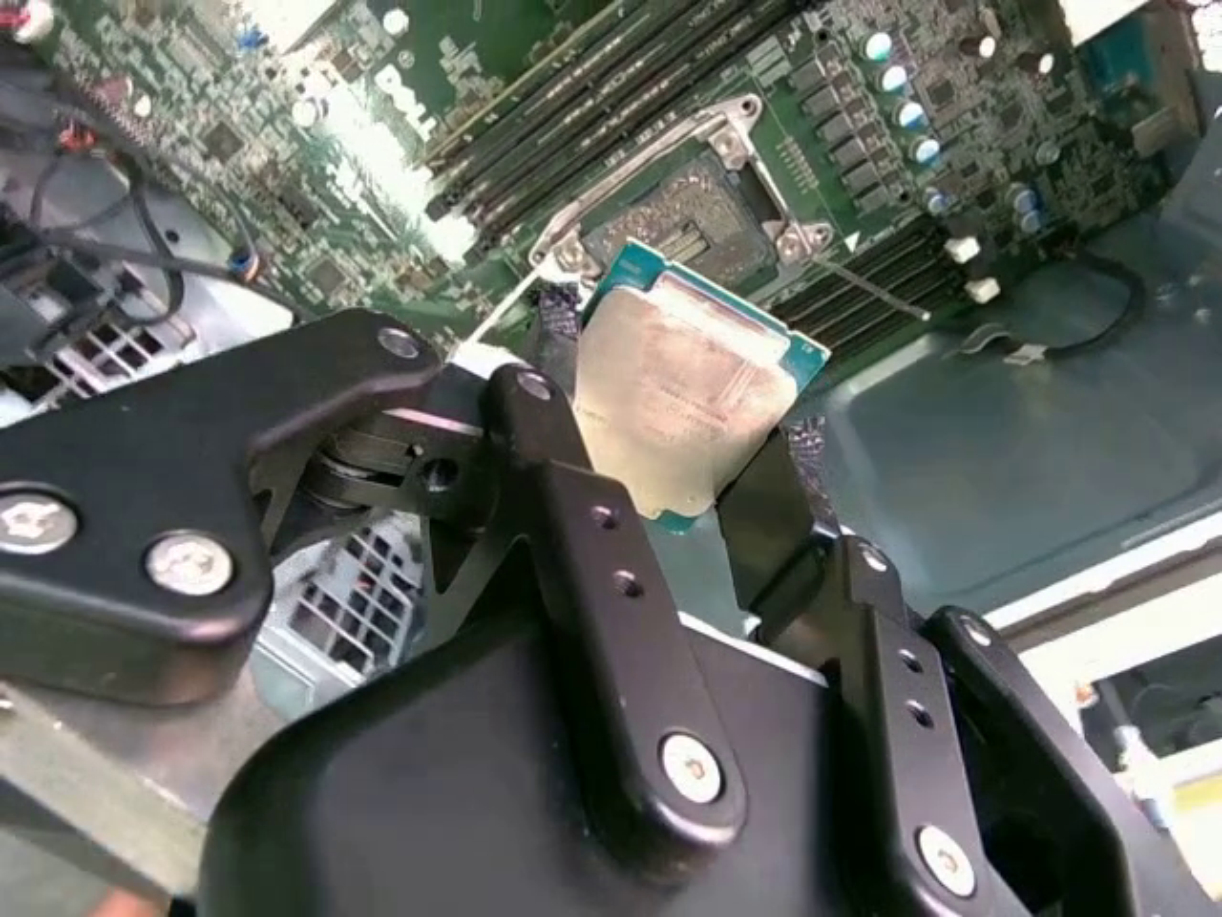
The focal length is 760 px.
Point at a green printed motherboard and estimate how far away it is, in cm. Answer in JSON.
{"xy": [417, 151], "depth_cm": 27.6}
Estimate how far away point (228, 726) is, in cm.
6.1
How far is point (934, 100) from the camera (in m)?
0.264
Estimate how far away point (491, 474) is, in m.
0.106
